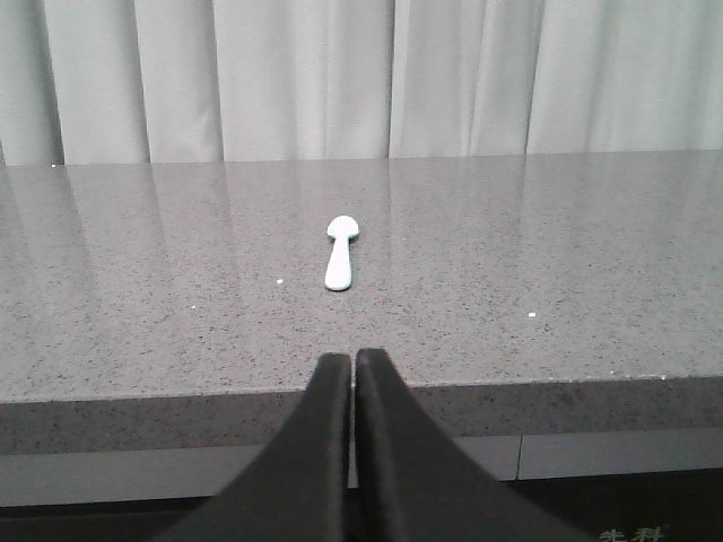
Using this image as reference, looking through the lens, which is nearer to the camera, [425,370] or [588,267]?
[425,370]

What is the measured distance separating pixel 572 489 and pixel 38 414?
0.343m

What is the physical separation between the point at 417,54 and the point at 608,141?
0.358 m

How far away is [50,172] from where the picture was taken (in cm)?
87.2

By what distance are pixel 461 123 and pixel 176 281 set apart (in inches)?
23.95

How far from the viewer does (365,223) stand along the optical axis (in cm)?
62.5

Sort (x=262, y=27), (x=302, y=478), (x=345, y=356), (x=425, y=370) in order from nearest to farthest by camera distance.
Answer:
(x=302, y=478) < (x=345, y=356) < (x=425, y=370) < (x=262, y=27)

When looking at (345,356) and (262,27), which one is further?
(262,27)

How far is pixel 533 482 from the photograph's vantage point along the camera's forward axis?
38.5cm

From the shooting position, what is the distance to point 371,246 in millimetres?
553

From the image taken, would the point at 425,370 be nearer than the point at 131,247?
Yes

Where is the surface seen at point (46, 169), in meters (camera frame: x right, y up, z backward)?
(-0.470, 0.124, -0.892)

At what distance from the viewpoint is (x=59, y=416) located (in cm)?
33.5

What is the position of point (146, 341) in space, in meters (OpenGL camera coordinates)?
(-0.139, -0.064, -0.391)

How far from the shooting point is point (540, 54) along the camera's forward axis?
0.888 metres

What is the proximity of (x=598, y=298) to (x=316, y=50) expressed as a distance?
0.611 metres

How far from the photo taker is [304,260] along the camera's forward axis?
524 mm

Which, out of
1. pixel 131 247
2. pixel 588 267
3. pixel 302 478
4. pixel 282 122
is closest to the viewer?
pixel 302 478

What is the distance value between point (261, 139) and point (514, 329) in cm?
63.5

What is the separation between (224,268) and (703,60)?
0.853 metres

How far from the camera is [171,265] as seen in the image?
0.518 meters

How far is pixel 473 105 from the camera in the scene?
36.25 inches

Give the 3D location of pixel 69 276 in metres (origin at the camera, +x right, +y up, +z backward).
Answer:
(-0.244, -0.024, -0.499)
